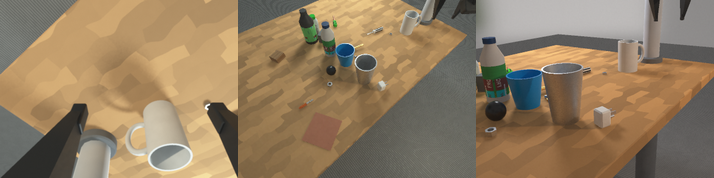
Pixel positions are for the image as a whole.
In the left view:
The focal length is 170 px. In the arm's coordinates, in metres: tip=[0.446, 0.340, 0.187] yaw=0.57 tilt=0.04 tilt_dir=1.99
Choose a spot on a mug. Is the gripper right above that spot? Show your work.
Mug: pixel (162, 135)
Spot straight below the gripper: (136, 33)
Gap right in the image ≈ 0.036 m
Gap up in the image ≈ -0.130 m
Image right, in the arm's axes = (cos(yaw), sin(yaw)) = (cos(0.57), sin(0.57)) = (0.842, 0.540)
Image up, in the arm's axes = (-sin(yaw), cos(yaw)) = (-0.540, 0.842)
Move = gap right * image right + gap up * image up = 0.036 * (0.842, 0.540) + (-0.130) * (-0.540, 0.842) = (0.101, -0.090) m
New position = tip + move = (0.446, 0.340) + (0.101, -0.090) = (0.547, 0.250) m
Length of the move = sqrt(0.101^2 + (-0.090)^2) = 0.135 m
Lined up (within 0.02 m)? 0.135 >= 0.02, so no
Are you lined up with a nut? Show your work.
Nut: pixel (206, 105)
Spot straight below the gripper: (136, 33)
Gap right in the image ≈ 0.134 m
Gap up in the image ≈ -0.135 m
Image right, in the arm's axes = (cos(yaw), sin(yaw)) = (cos(0.57), sin(0.57)) = (0.842, 0.540)
Image up, in the arm's axes = (-sin(yaw), cos(yaw)) = (-0.540, 0.842)
Move = gap right * image right + gap up * image up = 0.134 * (0.842, 0.540) + (-0.135) * (-0.540, 0.842) = (0.186, -0.041) m
New position = tip + move = (0.446, 0.340) + (0.186, -0.041) = (0.632, 0.299) m
Length of the move = sqrt(0.186^2 + (-0.041)^2) = 0.190 m
Lined up (within 0.02 m)? 0.190 >= 0.02, so no
